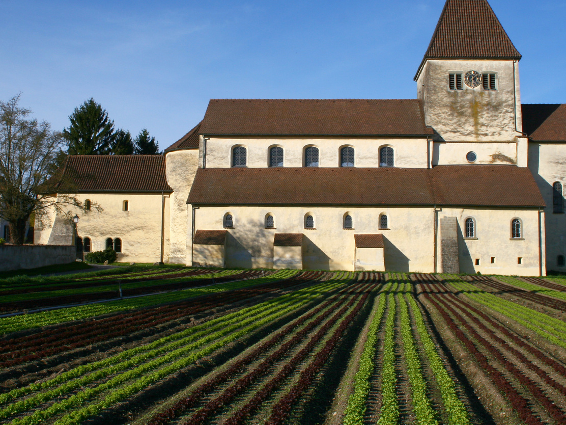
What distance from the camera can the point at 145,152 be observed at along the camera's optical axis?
209 ft

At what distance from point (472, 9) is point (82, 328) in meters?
37.0

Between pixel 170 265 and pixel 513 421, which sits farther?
pixel 170 265

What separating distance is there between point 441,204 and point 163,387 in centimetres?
2859

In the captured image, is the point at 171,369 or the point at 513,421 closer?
the point at 513,421

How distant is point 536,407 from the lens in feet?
25.2

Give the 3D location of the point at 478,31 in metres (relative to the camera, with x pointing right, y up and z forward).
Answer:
(14.06, 13.05, 38.09)

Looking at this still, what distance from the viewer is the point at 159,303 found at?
657 inches

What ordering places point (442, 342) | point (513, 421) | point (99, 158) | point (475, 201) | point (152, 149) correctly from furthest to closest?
point (152, 149)
point (99, 158)
point (475, 201)
point (442, 342)
point (513, 421)

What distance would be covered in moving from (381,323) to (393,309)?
9.37ft

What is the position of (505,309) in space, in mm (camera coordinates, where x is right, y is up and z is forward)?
(7030, -3047, 17090)

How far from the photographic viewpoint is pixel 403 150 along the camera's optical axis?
121ft

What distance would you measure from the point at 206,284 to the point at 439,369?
15.9 metres

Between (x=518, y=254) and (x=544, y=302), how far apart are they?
15545 mm

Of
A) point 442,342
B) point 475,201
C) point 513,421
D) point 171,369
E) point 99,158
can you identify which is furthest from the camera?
point 99,158

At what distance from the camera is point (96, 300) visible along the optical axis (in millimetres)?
17037

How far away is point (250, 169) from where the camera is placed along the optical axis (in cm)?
3717

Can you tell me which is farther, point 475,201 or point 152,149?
point 152,149

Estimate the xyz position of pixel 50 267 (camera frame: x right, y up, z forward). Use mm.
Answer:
(-13541, -3178, 30402)

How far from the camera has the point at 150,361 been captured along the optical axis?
30.8 feet

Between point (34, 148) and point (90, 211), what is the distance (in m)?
6.14

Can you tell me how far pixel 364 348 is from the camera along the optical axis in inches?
432

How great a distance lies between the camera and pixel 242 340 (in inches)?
446
